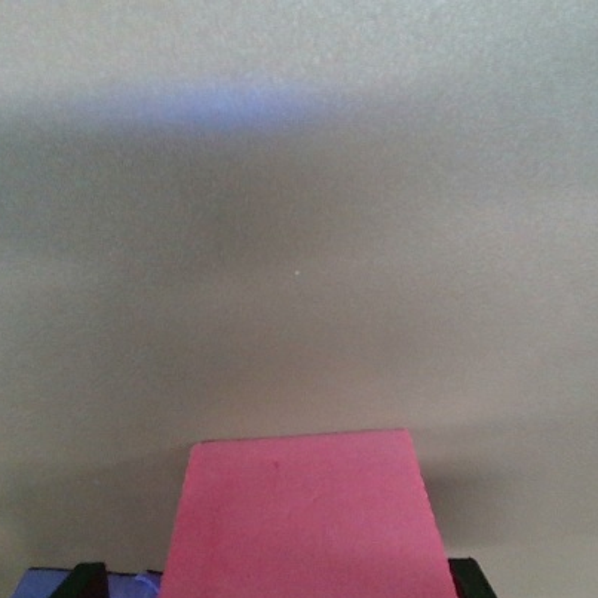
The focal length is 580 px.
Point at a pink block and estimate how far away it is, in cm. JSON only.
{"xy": [307, 597], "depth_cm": 11.4}
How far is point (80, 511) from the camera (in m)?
0.168
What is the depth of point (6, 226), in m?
0.129
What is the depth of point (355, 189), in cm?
12.5
